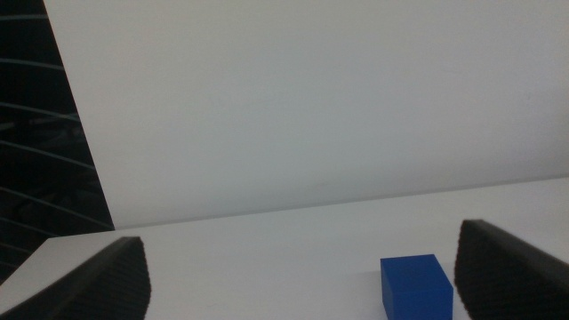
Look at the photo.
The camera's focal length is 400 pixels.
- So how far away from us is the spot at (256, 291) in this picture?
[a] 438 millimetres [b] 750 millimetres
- [a] 438 millimetres
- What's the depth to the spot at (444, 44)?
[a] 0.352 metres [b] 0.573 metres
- [b] 0.573 metres
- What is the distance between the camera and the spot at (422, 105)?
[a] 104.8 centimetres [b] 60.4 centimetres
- [b] 60.4 centimetres
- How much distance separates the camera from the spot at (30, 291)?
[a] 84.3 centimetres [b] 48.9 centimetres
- [b] 48.9 centimetres
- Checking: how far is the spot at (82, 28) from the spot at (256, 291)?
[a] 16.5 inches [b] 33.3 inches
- [a] 16.5 inches
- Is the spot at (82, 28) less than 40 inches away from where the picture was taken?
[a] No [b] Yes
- [b] Yes
